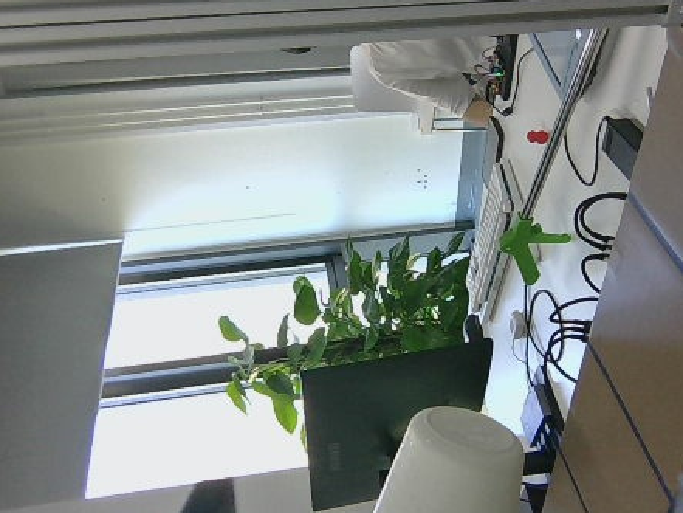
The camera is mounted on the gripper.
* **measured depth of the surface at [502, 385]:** 160 centimeters
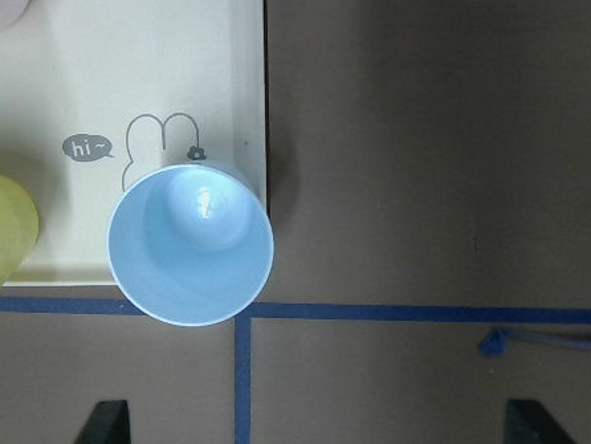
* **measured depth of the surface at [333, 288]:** 38 centimeters
